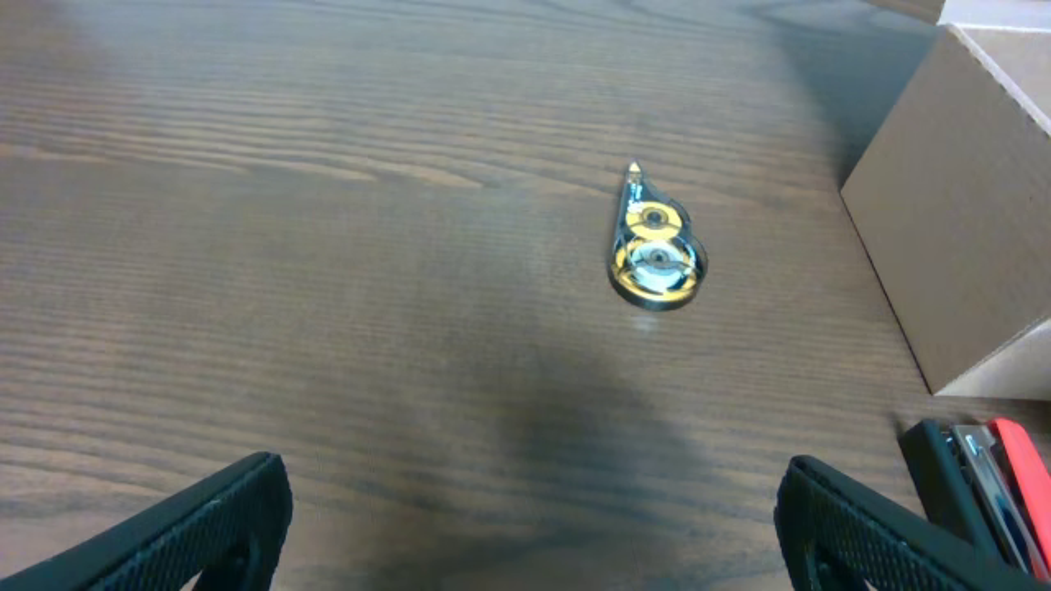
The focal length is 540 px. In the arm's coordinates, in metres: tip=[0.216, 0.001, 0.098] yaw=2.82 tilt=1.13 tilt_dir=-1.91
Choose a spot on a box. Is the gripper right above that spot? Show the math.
Box: at (946, 189)
Spot straight below the gripper: below the image
Error right in the image ≈ 0.180 m
Error up in the image ≈ 0.144 m
Image right, in the arm's axes = (cos(yaw), sin(yaw)) = (cos(2.82), sin(2.82)) = (-0.949, 0.316)
Image up, in the arm's axes = (-sin(yaw), cos(yaw)) = (-0.316, -0.949)
Move = error right × image right + error up × image up = 0.180 × (-0.949, 0.316) + 0.144 × (-0.316, -0.949) = (-0.216, -0.080) m
Target = tip + move = (0.216, 0.001) + (-0.216, -0.080) = (0.000, -0.079) m
Distance to move = √((-0.216)² + (-0.080)²) = 0.230 m
Lined up (within 0.02 m)? 0.230 ≥ 0.02, so no
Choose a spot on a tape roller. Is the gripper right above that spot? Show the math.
Tape roller: at (659, 261)
Spot straight below the gripper: below the image
Error right in the image ≈ 0.066 m
Error up in the image ≈ 0.141 m
Image right, in the arm's axes = (cos(yaw), sin(yaw)) = (cos(2.82), sin(2.82)) = (-0.949, 0.316)
Image up, in the arm's axes = (-sin(yaw), cos(yaw)) = (-0.316, -0.949)
Move = error right × image right + error up × image up = 0.066 × (-0.949, 0.316) + 0.141 × (-0.316, -0.949) = (-0.107, -0.113) m
Target = tip + move = (0.216, 0.001) + (-0.107, -0.113) = (0.109, -0.112) m
Distance to move = √((-0.107)² + (-0.113)²) = 0.156 m
Lined up (within 0.02 m)? 0.156 ≥ 0.02, so no
